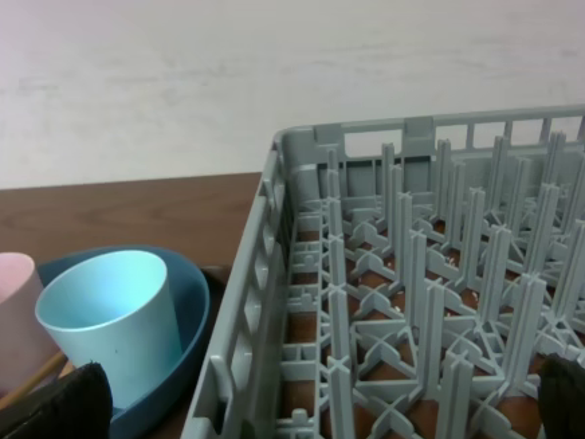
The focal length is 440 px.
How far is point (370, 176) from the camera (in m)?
0.469
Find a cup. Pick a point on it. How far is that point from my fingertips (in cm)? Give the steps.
Where the fingertips would meet: at (314, 399), depth ~ 9.5 cm
Cup: at (87, 314), depth ~ 28.9 cm
Forward = object depth - fingertip depth = 28.9 - 9.5 = 19.4 cm
Right of the fingertips ~ -15.1 cm
Down from the fingertips ~ 1.5 cm
Total distance = sqrt(forward**2 + right**2 + down**2) = sqrt(19.4**2 + (-15.1)**2 + 1.5**2) = 24.6 cm
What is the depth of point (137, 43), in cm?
53.4
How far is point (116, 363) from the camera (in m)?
0.253
